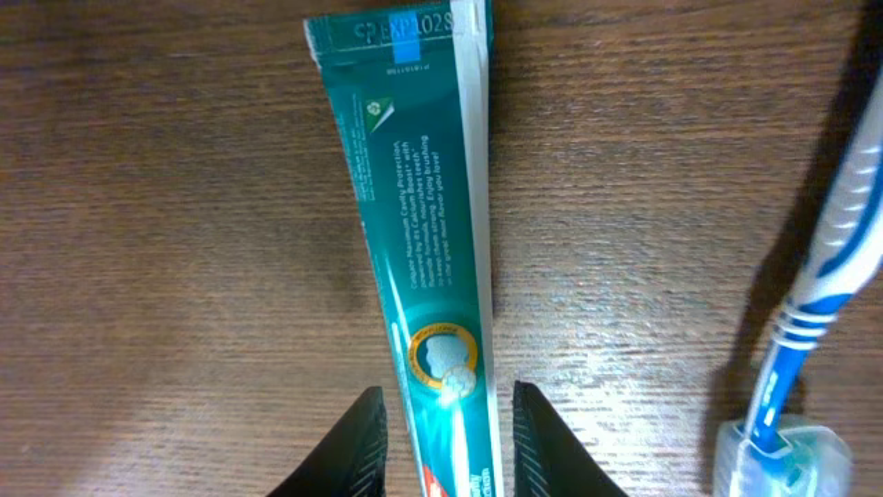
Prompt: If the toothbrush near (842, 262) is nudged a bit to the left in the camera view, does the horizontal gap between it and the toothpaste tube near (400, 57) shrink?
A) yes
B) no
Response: A

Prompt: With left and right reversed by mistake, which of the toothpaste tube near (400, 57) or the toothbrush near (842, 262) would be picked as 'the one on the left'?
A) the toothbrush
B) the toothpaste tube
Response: A

